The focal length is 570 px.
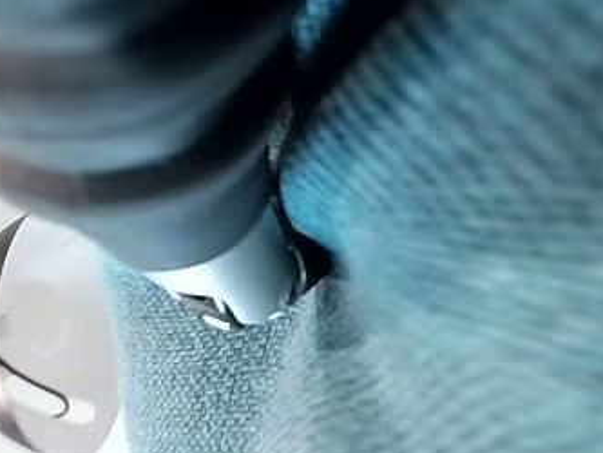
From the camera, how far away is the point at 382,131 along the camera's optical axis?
85 mm

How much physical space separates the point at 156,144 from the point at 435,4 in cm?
3.9

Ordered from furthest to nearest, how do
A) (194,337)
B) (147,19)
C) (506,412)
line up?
(194,337)
(506,412)
(147,19)

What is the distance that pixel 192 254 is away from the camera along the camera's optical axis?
97mm

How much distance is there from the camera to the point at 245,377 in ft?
0.397

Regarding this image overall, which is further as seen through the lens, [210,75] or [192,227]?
[192,227]

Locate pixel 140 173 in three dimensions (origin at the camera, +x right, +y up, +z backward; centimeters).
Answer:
(-2.2, 0.7, -7.8)

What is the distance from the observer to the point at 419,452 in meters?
0.089

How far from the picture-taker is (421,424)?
9.0 cm

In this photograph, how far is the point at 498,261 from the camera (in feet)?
0.252

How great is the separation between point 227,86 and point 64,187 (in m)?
0.027

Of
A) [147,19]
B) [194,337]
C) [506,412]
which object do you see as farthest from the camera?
[194,337]

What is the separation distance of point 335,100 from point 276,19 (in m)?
0.024

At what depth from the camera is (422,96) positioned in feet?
0.254

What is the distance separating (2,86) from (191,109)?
0.82 inches

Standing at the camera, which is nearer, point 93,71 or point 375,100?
point 93,71

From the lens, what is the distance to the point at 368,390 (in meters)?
0.099

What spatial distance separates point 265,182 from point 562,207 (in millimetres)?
48

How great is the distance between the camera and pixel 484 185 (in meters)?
0.075

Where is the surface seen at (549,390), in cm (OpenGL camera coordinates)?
(3.2, -2.1, -7.4)

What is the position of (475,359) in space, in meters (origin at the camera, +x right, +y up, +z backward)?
(0.025, -0.019, -0.083)
